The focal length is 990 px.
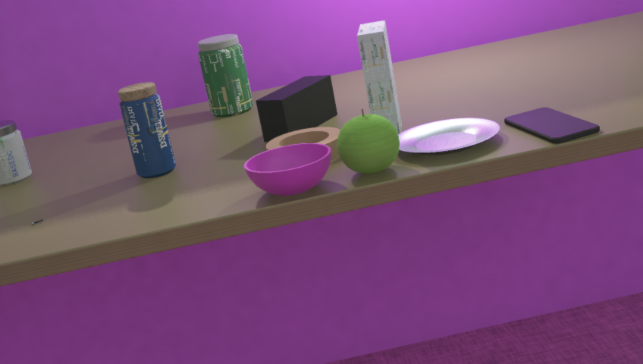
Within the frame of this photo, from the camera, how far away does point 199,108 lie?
1.912 meters

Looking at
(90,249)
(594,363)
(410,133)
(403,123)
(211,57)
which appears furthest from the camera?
(594,363)

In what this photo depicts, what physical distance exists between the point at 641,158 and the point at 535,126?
865 mm

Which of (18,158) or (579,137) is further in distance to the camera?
(18,158)

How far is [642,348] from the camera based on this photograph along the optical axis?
201.2cm

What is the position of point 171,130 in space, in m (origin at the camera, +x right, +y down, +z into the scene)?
(-0.268, -0.092, 1.781)

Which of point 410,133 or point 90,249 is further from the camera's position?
point 410,133

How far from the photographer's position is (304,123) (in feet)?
5.226

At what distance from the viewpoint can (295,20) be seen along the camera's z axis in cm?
196.9

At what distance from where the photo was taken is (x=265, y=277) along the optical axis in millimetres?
2119

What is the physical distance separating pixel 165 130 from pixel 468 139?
17.96 inches

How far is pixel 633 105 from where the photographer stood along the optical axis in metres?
1.413

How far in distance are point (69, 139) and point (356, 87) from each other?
545 millimetres

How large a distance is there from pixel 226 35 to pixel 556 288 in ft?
3.112

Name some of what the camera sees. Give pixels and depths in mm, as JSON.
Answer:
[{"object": "block", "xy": [296, 106], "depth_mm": 1575}, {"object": "plate", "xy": [446, 136], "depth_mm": 1425}]

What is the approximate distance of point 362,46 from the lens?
1.416 metres

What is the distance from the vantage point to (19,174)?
5.322 feet

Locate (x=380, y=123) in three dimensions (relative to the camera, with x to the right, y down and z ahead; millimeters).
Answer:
(77, -77, 1307)
